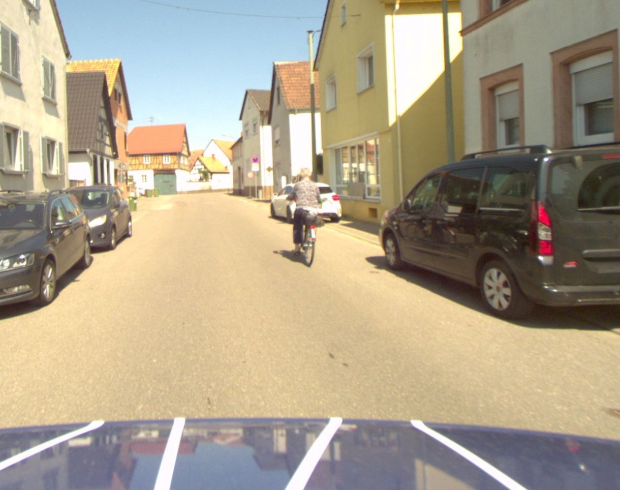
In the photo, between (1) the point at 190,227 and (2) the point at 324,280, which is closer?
(2) the point at 324,280

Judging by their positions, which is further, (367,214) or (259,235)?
(367,214)

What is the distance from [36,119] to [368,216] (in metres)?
11.4

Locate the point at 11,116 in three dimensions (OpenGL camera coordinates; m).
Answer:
(-8.03, 3.42, -10.69)

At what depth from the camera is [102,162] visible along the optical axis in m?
22.9

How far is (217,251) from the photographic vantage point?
1097 cm

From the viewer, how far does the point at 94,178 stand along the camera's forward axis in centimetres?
2045

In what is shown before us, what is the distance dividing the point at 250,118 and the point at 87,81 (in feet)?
76.3

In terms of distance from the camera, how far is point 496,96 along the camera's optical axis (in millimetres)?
10437

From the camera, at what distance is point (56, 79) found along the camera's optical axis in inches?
562

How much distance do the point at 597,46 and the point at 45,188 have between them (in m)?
13.7

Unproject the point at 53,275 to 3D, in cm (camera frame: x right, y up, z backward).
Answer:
(-344, -47, -567)

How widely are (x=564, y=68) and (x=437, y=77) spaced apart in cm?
626

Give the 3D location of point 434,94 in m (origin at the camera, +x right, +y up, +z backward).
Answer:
(3.40, 4.41, -14.53)

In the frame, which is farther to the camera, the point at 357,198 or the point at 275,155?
the point at 275,155

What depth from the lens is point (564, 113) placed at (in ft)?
28.7

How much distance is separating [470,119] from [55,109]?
41.3ft

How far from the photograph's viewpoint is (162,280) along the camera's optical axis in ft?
25.3

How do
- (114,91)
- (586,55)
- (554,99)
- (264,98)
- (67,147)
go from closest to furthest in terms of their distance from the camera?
(586,55) → (554,99) → (67,147) → (114,91) → (264,98)

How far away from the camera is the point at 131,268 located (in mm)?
8758

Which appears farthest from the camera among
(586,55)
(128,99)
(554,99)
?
(128,99)

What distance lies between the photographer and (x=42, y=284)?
534 cm

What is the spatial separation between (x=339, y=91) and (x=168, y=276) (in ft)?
42.5
